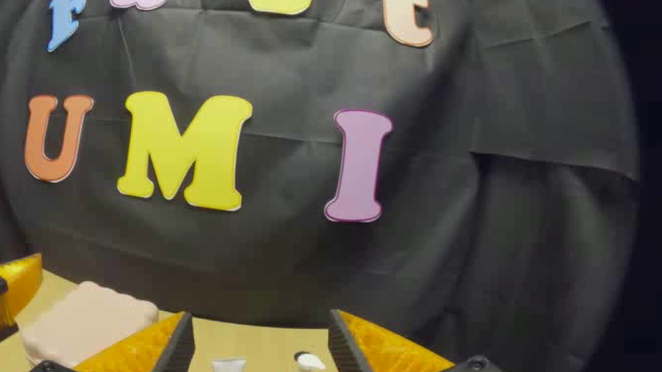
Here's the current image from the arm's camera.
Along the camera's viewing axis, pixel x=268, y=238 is 823 mm out.
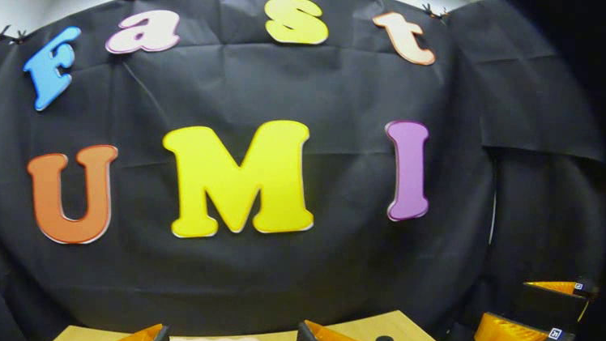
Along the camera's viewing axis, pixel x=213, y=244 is 527 mm out.
